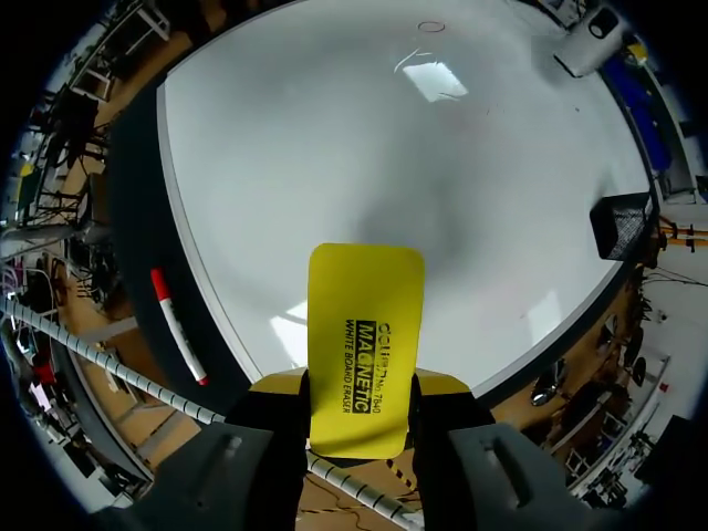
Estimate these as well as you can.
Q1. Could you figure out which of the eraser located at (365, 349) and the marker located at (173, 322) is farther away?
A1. marker

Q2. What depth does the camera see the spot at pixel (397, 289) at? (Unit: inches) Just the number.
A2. 3.5

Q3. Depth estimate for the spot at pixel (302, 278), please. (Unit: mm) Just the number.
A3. 192

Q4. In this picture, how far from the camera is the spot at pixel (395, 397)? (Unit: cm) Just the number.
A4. 8.6

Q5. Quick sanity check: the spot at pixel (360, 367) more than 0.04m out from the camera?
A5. Yes.

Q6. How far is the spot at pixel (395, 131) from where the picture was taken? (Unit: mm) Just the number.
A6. 180

